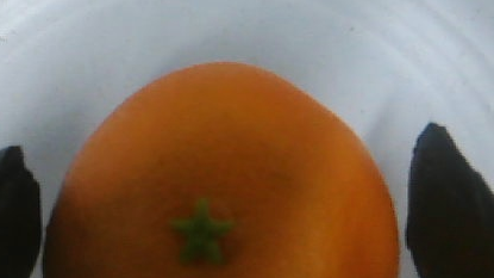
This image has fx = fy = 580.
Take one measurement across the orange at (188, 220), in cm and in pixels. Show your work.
Actual size ≈ 6.8 cm
Edge pixels: (51, 220), (395, 220)
Size in pixels = 395 - 51 = 344 px
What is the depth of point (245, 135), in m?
0.109
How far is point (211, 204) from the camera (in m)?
0.103
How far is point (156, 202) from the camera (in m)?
0.104
